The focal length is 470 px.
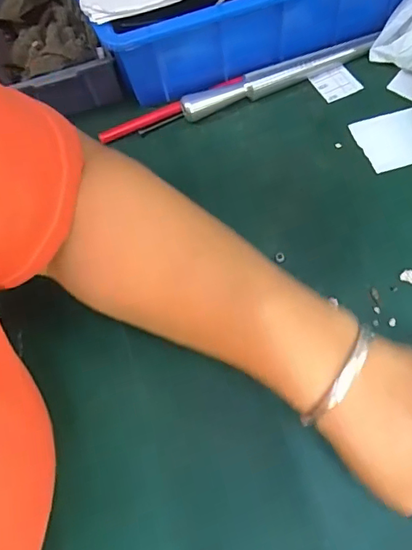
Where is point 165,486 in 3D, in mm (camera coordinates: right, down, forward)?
(-21, 122, 309)

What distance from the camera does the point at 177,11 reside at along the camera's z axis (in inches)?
13.25

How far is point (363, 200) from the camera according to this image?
353 mm

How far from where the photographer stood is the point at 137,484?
0.309 metres

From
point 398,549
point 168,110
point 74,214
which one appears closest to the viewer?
point 74,214

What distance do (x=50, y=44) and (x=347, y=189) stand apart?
27.5 centimetres

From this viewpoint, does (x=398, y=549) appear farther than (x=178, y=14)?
No

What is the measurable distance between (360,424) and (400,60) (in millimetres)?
314

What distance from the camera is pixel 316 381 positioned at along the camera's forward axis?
0.226m

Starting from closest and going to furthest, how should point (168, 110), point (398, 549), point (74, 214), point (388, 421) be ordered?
point (388, 421) < point (74, 214) < point (398, 549) < point (168, 110)

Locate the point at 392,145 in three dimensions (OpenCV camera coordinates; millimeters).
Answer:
(156, -107, 365)

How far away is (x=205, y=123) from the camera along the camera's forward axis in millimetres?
400

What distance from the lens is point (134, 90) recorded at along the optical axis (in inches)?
16.40

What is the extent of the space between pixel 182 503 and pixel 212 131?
27.0 centimetres

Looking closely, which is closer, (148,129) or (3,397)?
(3,397)

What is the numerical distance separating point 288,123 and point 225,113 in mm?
57

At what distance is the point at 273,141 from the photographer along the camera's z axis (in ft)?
1.248

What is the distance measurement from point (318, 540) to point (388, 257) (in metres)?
0.179

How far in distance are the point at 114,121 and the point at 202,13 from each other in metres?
0.120

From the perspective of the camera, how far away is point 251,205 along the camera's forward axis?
1.208ft

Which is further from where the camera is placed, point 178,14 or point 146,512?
point 178,14

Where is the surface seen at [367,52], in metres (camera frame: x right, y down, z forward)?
(0.149, -0.204, 0.394)

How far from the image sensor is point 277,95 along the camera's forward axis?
1.302 feet
